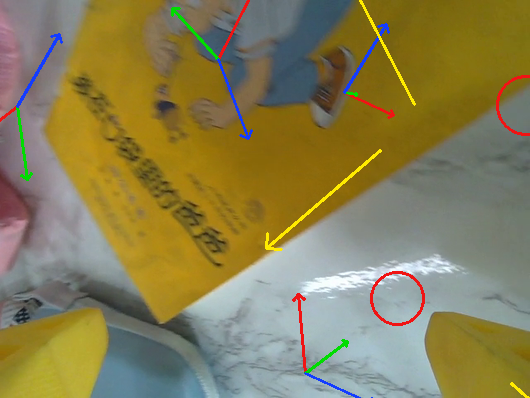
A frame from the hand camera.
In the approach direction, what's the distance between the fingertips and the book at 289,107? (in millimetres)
43 mm
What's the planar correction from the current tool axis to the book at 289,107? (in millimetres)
7 mm to the right and 55 mm up
